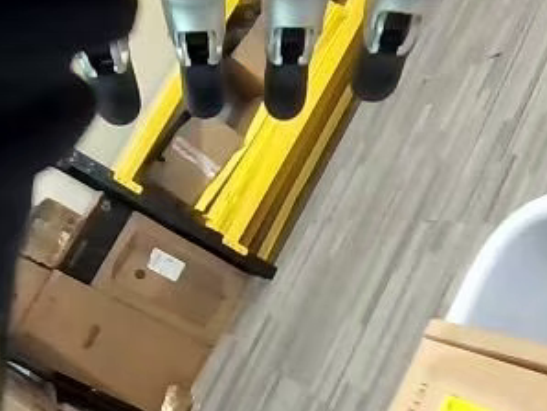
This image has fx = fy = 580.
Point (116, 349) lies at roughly one hundred sixty-eight centimetres from the camera.
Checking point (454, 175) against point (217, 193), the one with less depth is point (454, 175).
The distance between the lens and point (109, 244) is one hundred sixty-six centimetres.
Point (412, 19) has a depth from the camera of fifteen centimetres.
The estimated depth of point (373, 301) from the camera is one hundred twenty-eight centimetres.
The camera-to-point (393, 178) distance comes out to one hundred forty-five centimetres.
